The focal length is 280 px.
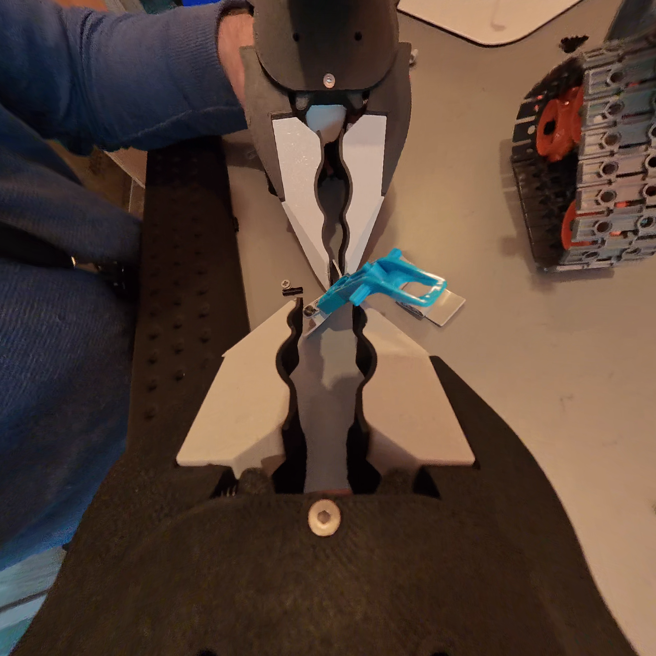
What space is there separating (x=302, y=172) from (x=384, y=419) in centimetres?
14.6

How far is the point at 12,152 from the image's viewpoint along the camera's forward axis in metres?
0.199

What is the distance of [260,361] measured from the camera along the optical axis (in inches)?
3.56

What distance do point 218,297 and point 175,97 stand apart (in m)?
0.181

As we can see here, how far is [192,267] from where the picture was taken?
0.237m

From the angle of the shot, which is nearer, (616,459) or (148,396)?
(616,459)

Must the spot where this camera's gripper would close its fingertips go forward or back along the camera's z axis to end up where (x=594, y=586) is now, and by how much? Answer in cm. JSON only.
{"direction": "back", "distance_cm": 10.7}

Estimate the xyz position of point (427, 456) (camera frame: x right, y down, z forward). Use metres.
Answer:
(0.023, 0.030, 0.064)

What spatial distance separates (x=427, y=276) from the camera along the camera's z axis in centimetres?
9.1

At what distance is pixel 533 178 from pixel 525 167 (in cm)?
1.2

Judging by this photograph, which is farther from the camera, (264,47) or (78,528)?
(264,47)

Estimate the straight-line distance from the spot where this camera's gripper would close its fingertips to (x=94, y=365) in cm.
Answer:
17.9

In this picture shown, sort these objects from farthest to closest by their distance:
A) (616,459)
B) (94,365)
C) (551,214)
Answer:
1. (94,365)
2. (551,214)
3. (616,459)

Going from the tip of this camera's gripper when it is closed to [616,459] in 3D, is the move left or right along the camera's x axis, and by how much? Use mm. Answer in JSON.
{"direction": "right", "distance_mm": 135}

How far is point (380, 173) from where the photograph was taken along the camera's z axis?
16.3cm

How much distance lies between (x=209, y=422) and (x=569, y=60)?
0.223 meters

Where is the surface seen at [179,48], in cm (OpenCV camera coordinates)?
(-11.2, -21.2, 20.8)

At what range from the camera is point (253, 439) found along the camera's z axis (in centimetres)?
6.7

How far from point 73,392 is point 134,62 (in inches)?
10.43

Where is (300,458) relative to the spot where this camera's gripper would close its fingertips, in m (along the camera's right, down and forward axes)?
(-0.018, 0.096, 0.018)

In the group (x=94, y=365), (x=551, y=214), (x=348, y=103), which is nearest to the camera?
(x=348, y=103)

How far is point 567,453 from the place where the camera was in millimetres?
135

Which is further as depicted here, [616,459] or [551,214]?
[551,214]

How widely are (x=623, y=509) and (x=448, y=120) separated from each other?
29.0cm

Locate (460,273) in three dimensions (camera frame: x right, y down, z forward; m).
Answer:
(0.090, -0.037, 0.186)

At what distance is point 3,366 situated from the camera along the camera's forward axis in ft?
0.503

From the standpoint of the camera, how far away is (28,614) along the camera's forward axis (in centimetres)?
115.7
